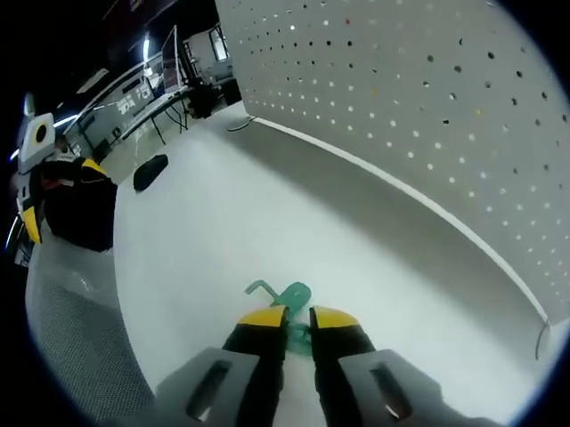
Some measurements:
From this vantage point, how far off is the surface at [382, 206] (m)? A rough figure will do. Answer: 0.19 m.
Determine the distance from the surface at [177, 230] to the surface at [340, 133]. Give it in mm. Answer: 243 mm.
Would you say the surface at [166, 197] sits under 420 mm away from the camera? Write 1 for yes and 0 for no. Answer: 1
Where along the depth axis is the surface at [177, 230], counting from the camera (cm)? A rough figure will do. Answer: 21 cm.
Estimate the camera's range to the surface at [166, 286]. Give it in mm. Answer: 165 mm.
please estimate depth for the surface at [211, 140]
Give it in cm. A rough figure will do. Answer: 34 cm.
